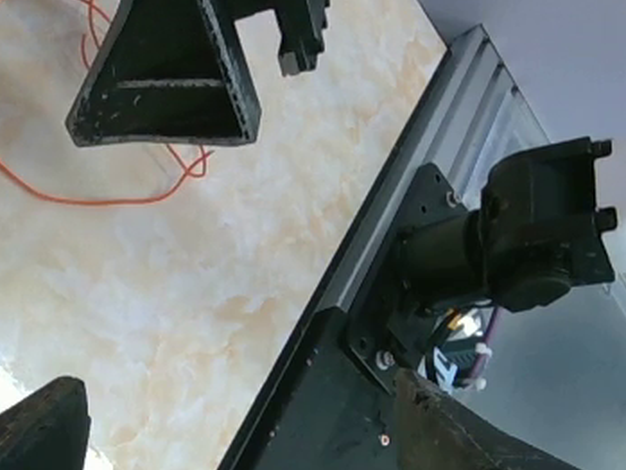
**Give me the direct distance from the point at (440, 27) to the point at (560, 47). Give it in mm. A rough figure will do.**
116 mm

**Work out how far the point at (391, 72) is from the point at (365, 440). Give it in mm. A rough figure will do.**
302 mm

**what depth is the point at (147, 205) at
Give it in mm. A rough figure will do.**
373 mm

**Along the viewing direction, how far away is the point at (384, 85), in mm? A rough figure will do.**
581 mm

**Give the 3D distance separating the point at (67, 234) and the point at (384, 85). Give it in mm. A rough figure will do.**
326 mm

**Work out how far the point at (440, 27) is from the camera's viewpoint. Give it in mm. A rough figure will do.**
745 mm

